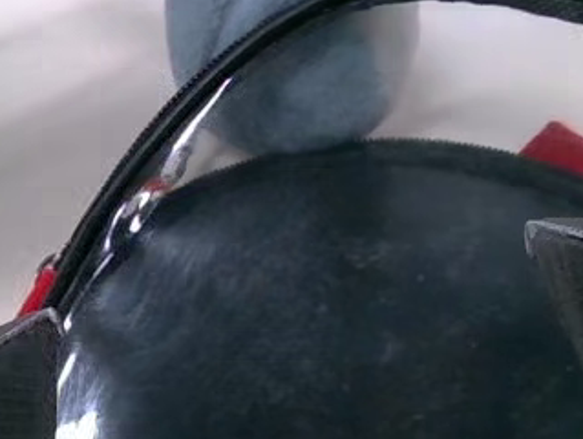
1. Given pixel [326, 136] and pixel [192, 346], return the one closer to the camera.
pixel [192, 346]
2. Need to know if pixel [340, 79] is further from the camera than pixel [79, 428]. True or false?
true
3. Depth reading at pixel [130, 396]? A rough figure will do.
15 centimetres
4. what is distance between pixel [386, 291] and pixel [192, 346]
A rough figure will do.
5 centimetres
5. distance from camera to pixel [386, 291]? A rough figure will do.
17 centimetres
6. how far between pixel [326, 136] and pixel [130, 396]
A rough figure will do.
9 centimetres
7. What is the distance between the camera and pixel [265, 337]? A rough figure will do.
16 centimetres
